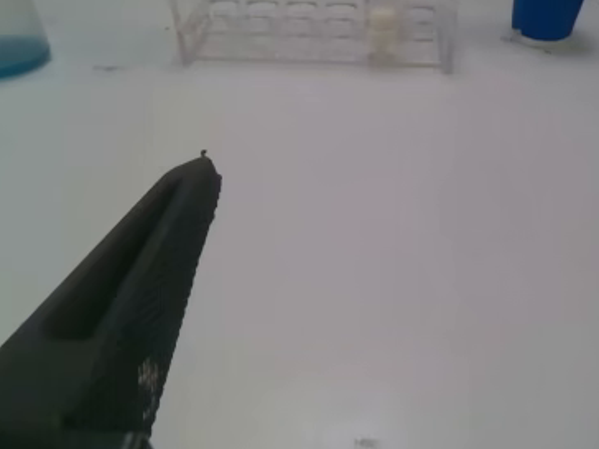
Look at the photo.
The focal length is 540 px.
| the spot at pixel [463, 347] distance to camera | 0.253 m |
| farther from lens, the spot at pixel [581, 132] or the spot at pixel [494, 20] | the spot at pixel [494, 20] |
| the spot at pixel [466, 346] z distance from camera | 0.253 m |
